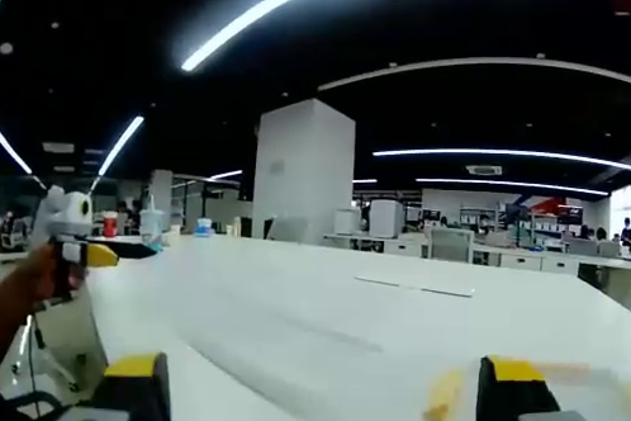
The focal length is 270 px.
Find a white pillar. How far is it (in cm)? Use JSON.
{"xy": [304, 155], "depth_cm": 336.7}
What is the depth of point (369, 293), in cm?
54.6
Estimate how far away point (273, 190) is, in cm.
368.8
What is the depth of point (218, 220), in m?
5.385
